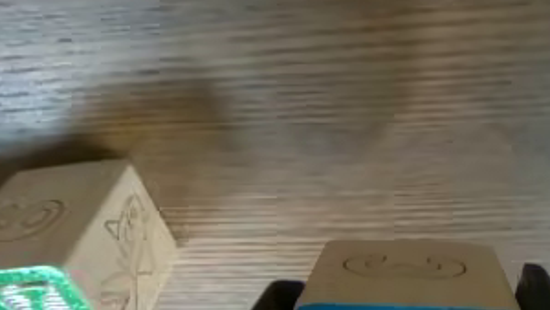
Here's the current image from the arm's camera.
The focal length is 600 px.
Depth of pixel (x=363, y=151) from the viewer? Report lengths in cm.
12.6 cm

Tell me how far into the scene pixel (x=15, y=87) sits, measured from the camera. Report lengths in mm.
136 mm

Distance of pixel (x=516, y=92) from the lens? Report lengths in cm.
10.8 cm

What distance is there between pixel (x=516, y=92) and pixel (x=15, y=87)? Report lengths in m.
0.103 m

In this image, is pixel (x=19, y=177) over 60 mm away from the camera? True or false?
true

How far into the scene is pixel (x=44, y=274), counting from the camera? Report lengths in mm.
120 mm

